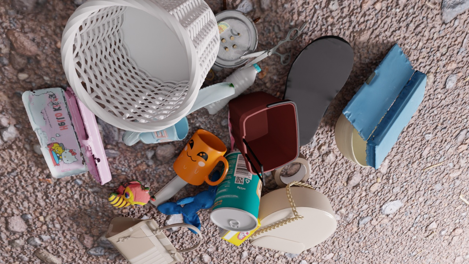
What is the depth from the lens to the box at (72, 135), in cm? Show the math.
Edges: (68, 87), (101, 184)
Physical size parallel to the image plane ≈ 19.8 cm
Size in the image = sqrt((101 - 68)^2 + (184 - 87)^2) = 102 px
Focal length ≈ 340 px
Depth = focal length * physical size / size in the image = 340 * 19.8 / 102 = 66.0 cm
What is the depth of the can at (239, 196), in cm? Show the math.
Edges: (240, 152), (221, 228)
Physical size parallel to the image plane ≈ 17.0 cm
Size in the image = sqrt((240 - 221)^2 + (228 - 152)^2) = 78 px
Depth = focal length * physical size / size in the image = 340 * 17.0 / 78 = 74.1 cm
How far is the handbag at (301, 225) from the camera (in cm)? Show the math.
Edges: (258, 218), (335, 218)
Physical size parallel to the image plane ≈ 19.6 cm
Size in the image = 335 - 258 = 77 px
Depth = focal length * physical size / size in the image = 340 * 19.6 / 77 = 86.5 cm
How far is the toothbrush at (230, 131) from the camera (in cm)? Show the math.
Edges: (229, 111), (233, 151)
Physical size parallel to the image plane ≈ 9.0 cm
Size in the image = sqrt((233 - 229)^2 + (151 - 111)^2) = 40 px
Depth = focal length * physical size / size in the image = 340 * 9.0 / 40 = 76.5 cm
